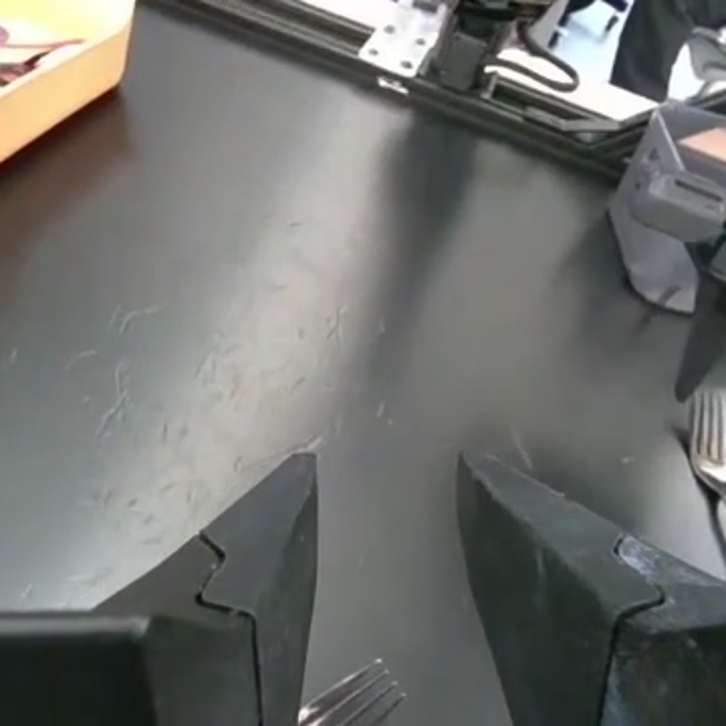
I'm the arm. In my wrist camera, how far is the dark fork at 349,698 above or below where I'm pointing? -> Offset is 15.1 centimeters down.
Along the approach axis only, how far from the fingertips to the dark fork at 349,698? -> It's 9.7 centimeters.
